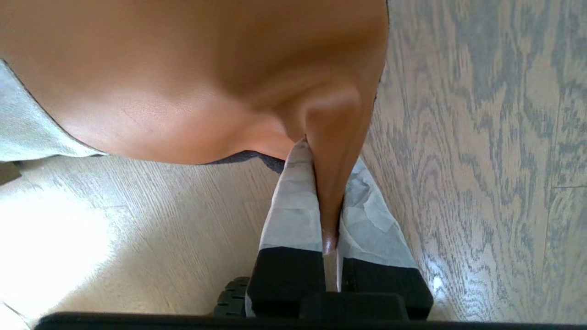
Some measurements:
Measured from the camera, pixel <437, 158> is 32.2 cm away.
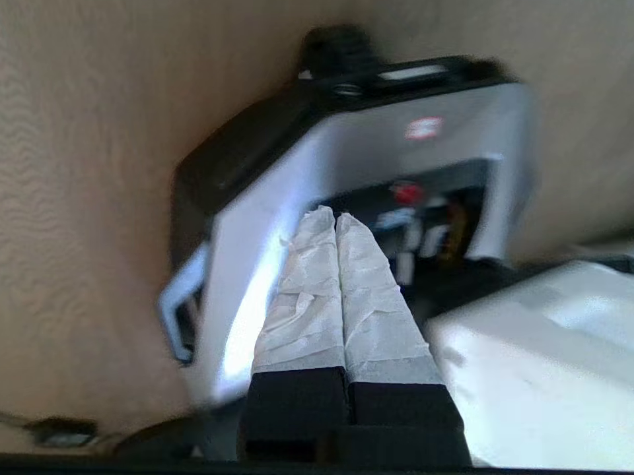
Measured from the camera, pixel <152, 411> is 87.8 cm away.
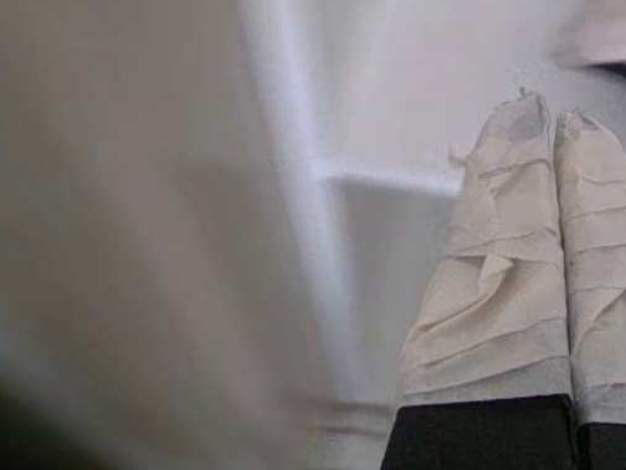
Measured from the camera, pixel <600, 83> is 40.1 cm away.
